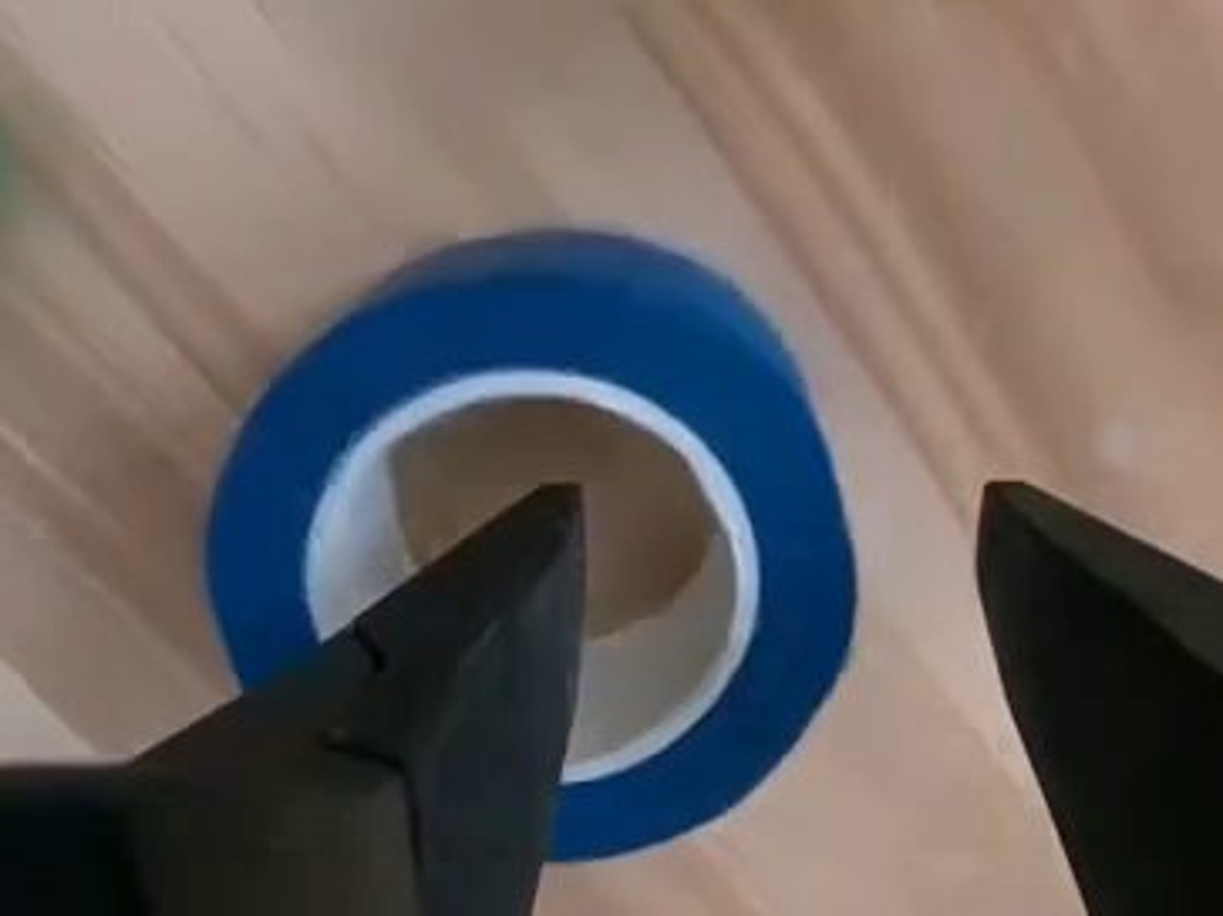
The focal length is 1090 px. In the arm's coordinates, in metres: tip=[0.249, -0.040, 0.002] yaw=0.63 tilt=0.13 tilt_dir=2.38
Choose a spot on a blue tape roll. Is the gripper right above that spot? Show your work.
Blue tape roll: at (783, 540)
Where the gripper would land: (803, 522)
Offset right in the image ≈ -0.002 m
Offset up in the image ≈ 0.000 m
Image right, in the arm's axes = (cos(yaw), sin(yaw)) = (cos(0.63), sin(0.63)) = (0.808, 0.589)
Image up, in the arm's axes = (-sin(yaw), cos(yaw)) = (-0.589, 0.808)
Move = offset right × image right + offset up × image up = -0.002 × (0.808, 0.589) + 0.000 × (-0.589, 0.808) = (-0.002, -0.001) m
Goal = tip + move = (0.249, -0.040) + (-0.002, -0.001) = (0.247, -0.041) m
Length of the move = √((-0.002)² + (-0.001)²) = 0.002 m
Lined up (within 0.02 m)? 0.002 < 0.02, so yes
